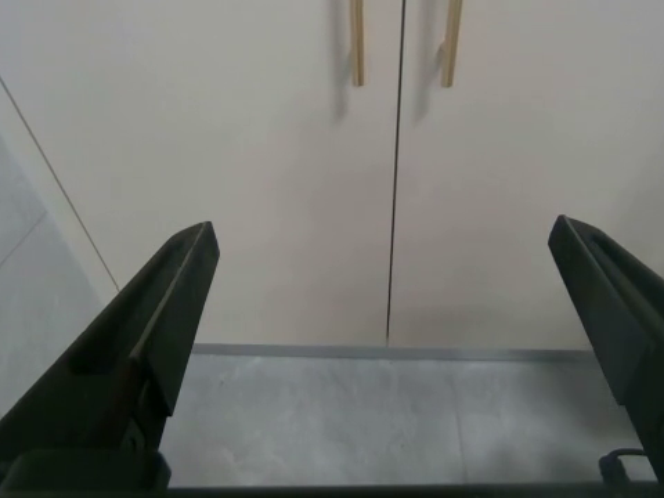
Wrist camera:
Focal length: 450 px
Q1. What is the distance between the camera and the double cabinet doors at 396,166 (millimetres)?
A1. Somewhere near 487 mm.

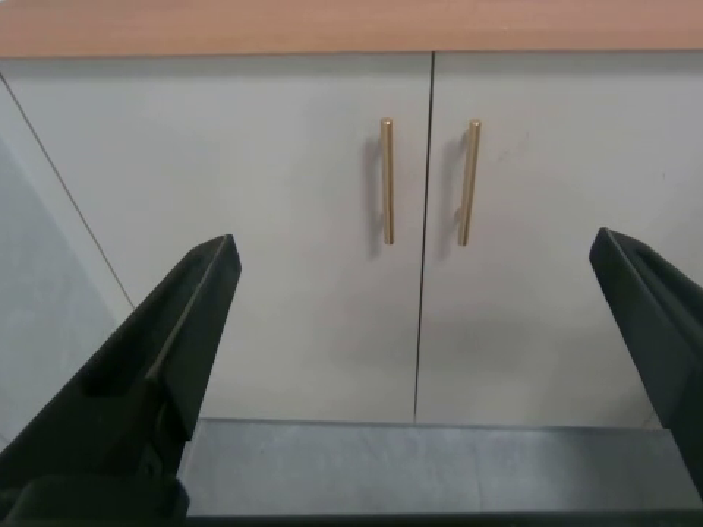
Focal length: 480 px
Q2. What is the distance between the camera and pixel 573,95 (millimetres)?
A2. Somewhere near 409 mm.

